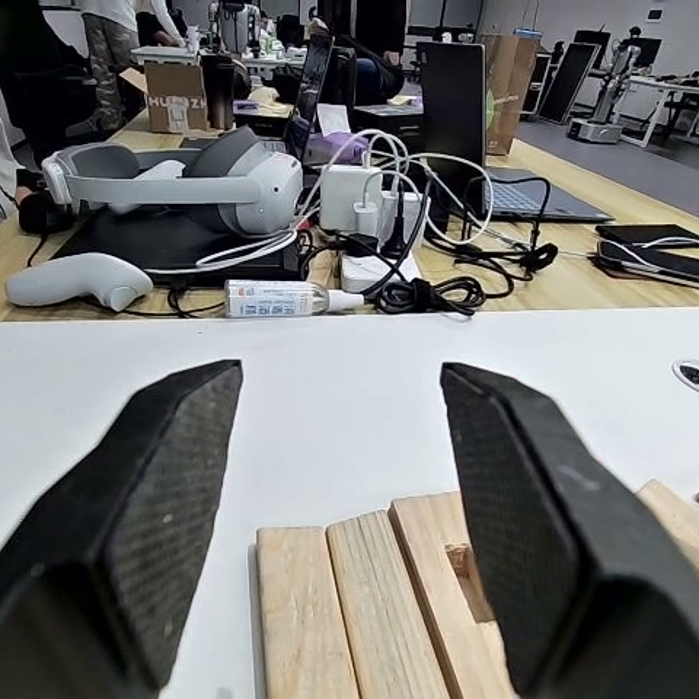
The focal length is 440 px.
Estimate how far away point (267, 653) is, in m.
0.19
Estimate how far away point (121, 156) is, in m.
0.58
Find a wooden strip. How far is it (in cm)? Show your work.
Pixel: (307, 658)
Edge pixels: (262, 617), (339, 611)
Span in pixels = sqrt((339 - 262)^2 + (617 - 611)^2) = 77 px
Physical span ≈ 3.4 cm
Distance = focal length * physical span / span in pixels = 440 * 3.4 / 77 = 19.4 cm
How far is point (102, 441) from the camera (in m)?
0.06
